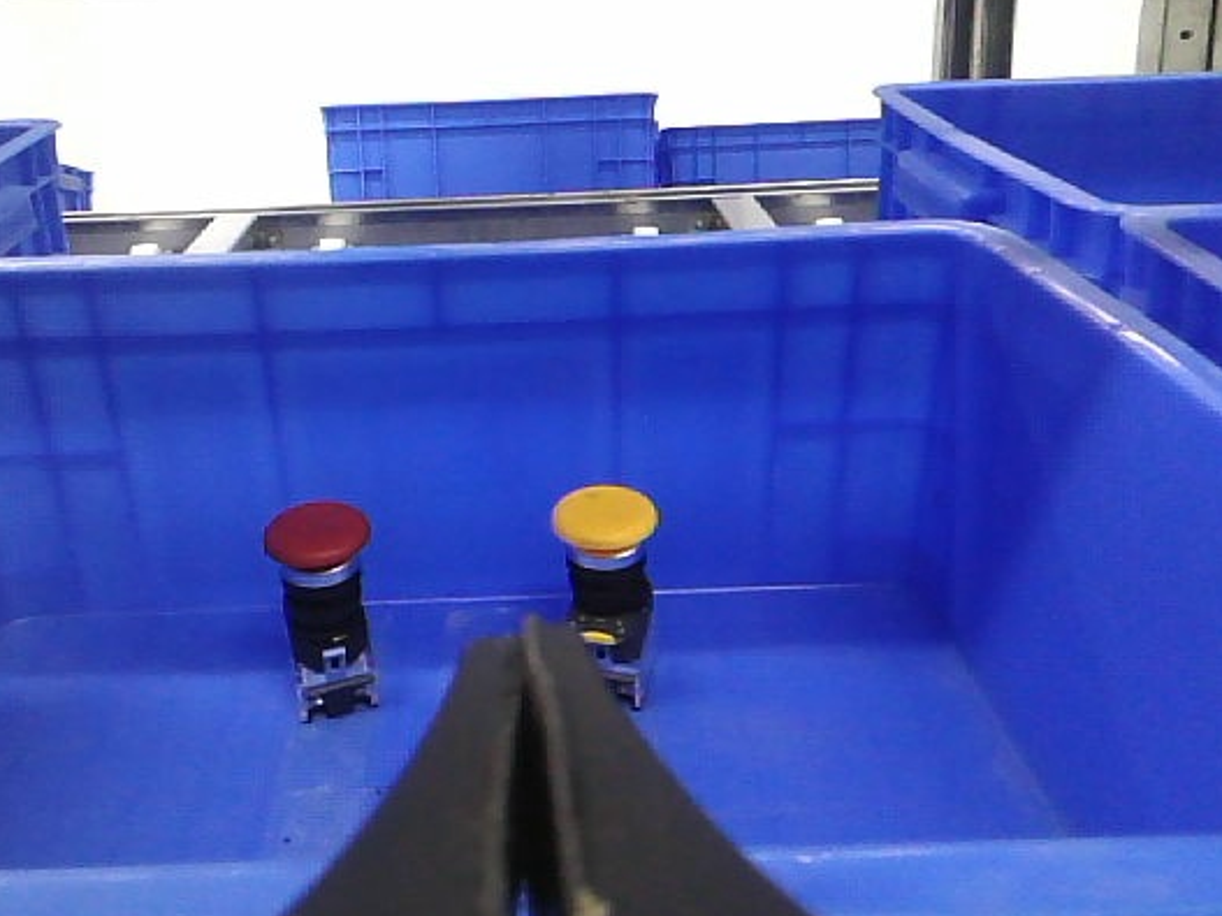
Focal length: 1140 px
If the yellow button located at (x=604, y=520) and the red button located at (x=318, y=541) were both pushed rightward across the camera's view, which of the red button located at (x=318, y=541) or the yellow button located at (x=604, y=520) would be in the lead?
The yellow button.
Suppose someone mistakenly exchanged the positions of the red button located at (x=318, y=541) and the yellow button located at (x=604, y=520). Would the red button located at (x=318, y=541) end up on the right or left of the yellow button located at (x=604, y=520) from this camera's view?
Right.
